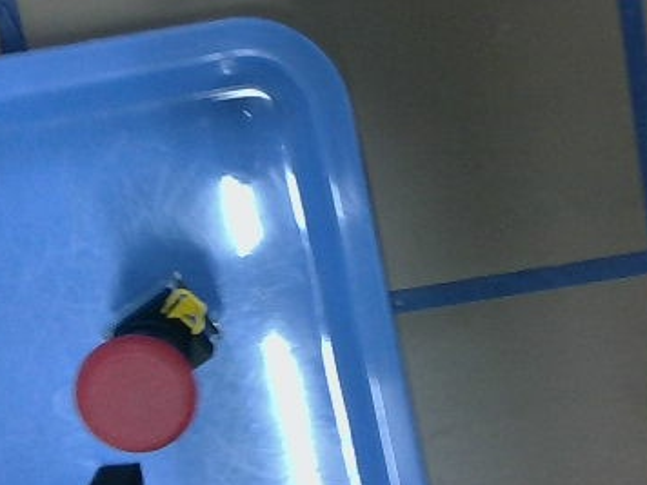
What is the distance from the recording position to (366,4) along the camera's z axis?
320 millimetres

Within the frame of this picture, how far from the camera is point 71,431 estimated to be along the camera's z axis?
13.94 inches

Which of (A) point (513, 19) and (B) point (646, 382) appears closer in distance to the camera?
(A) point (513, 19)

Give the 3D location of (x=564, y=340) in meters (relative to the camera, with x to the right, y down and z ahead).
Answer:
(0.102, 0.041, 0.360)

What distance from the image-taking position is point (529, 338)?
359 millimetres

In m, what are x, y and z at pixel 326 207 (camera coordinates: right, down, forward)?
(0.001, -0.013, 0.314)

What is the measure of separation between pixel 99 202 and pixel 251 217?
5.9 cm

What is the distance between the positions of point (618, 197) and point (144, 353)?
0.656 feet

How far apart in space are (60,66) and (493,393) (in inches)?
8.65

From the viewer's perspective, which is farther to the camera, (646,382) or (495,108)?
(646,382)

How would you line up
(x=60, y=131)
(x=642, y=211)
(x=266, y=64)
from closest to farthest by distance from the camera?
(x=266, y=64) < (x=60, y=131) < (x=642, y=211)

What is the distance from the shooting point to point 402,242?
0.35 meters

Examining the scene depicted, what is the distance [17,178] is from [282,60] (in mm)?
116

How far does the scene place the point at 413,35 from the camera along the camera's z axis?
32.4 cm

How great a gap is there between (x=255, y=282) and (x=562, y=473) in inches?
6.34

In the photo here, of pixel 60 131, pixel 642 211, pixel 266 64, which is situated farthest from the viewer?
pixel 642 211

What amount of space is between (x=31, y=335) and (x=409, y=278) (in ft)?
0.51

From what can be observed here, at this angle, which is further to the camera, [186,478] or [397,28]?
[186,478]

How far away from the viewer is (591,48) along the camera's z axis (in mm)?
329

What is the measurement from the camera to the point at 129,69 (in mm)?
305

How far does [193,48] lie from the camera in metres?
0.30

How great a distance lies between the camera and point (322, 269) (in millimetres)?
328

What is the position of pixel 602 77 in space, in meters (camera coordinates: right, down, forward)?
(0.111, -0.066, 0.332)
